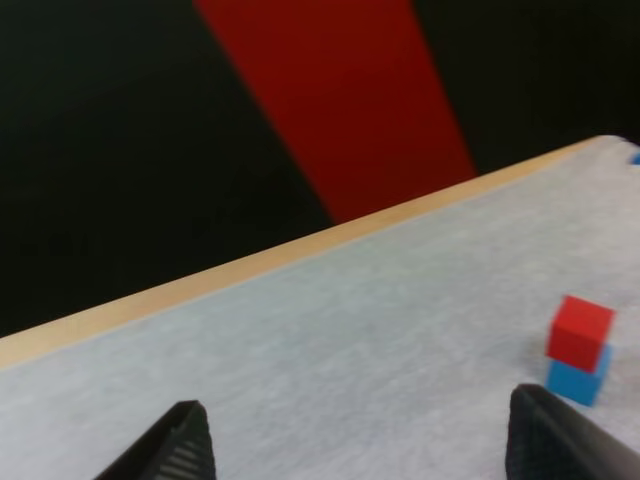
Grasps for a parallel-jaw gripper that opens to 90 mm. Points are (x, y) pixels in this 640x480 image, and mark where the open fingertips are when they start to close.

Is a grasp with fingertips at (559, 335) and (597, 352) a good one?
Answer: No

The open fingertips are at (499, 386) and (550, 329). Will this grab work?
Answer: No

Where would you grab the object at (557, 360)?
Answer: [[539, 330], [619, 358]]

